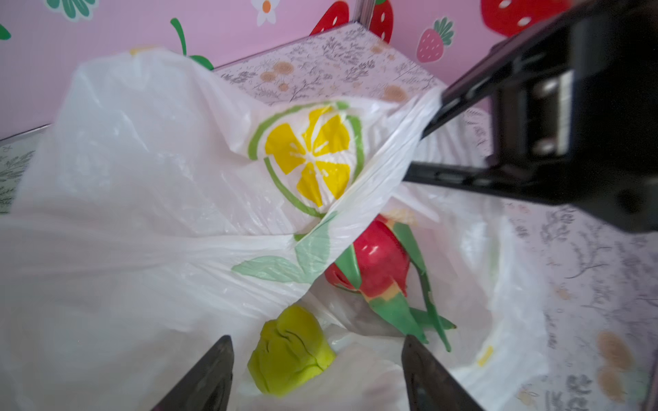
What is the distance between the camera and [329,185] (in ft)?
0.348

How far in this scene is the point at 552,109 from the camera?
86 millimetres

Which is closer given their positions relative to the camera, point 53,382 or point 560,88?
point 560,88

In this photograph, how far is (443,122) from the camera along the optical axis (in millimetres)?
104

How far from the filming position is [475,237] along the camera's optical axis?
0.403ft

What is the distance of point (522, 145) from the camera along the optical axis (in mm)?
97

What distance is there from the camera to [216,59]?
44.3 cm

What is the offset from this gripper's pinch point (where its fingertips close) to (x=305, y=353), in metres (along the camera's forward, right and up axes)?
(0.091, -0.010, -0.053)

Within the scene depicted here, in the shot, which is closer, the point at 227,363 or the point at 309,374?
the point at 227,363

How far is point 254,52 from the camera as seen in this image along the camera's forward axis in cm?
48.3

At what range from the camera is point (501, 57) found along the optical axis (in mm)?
88

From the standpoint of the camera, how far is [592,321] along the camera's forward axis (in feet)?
0.908

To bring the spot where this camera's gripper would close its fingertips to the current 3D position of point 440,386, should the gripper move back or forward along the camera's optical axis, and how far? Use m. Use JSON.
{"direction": "back", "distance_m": 0.028}

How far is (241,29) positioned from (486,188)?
51.3cm

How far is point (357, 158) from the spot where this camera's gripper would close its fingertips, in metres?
0.077

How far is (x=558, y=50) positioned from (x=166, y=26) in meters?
0.488

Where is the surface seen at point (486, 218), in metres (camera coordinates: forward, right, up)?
(0.120, 0.087, -0.001)

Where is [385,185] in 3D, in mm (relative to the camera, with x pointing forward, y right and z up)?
(108, 31, 13)

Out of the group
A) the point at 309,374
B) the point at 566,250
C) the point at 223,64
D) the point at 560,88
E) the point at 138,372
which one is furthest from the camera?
the point at 223,64

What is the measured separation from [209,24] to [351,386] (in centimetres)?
54.6

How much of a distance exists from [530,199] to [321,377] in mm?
215

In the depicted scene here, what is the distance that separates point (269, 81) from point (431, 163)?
1.305 feet

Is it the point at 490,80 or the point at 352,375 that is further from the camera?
the point at 352,375

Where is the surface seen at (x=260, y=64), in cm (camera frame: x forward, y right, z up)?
(44.2, -11.3, 27.2)

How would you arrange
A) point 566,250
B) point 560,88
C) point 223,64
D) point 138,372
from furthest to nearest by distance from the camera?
point 223,64, point 566,250, point 138,372, point 560,88

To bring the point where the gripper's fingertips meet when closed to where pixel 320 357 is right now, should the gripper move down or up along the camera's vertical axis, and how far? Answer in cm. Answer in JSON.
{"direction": "down", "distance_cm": 5.8}
